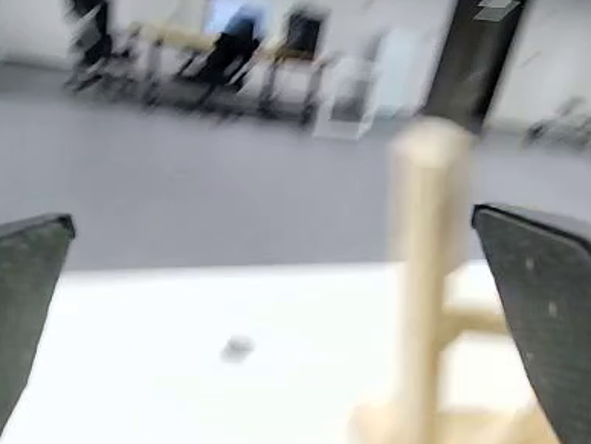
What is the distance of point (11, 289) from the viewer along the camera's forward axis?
7.3 cm

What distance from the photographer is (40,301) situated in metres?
0.09

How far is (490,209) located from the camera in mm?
97

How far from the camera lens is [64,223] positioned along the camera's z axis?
0.09 metres

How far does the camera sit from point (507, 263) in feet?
0.30

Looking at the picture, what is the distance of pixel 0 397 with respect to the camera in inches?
2.80

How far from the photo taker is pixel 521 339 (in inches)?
3.55

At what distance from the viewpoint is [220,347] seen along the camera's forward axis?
16.69 inches

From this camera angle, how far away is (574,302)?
7.4cm
